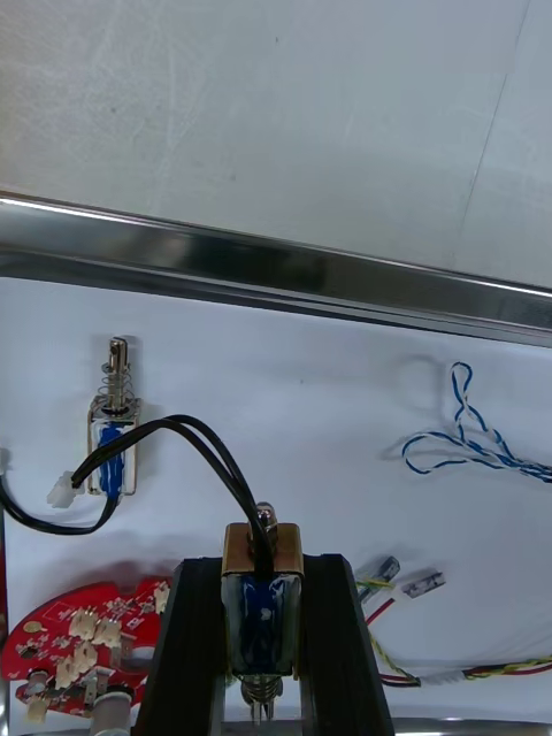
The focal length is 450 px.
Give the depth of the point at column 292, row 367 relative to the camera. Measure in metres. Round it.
around 0.15m
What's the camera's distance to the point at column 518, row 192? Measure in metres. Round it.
around 0.14m
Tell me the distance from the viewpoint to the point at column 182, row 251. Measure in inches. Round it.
around 4in
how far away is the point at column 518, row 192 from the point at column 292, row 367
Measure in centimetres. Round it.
around 9cm
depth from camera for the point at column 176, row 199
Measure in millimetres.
around 132mm
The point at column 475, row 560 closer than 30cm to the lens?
yes
